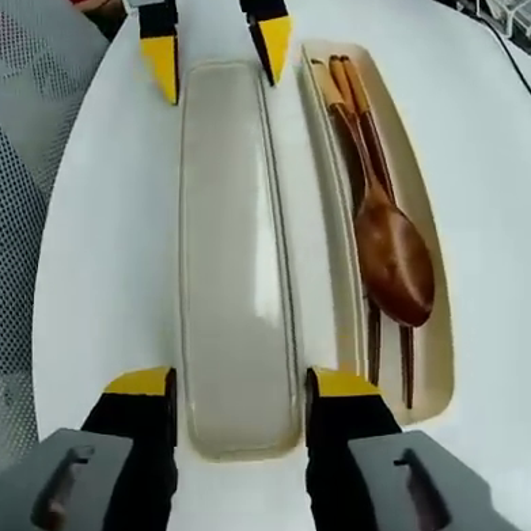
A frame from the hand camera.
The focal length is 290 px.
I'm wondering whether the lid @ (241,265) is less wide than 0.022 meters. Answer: Nope.
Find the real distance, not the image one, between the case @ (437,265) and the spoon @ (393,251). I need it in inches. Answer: 1.1 inches.
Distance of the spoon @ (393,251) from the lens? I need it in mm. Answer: 113 millimeters.
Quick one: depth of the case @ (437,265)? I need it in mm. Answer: 113 millimeters.
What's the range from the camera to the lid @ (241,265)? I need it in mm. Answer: 134 millimeters.
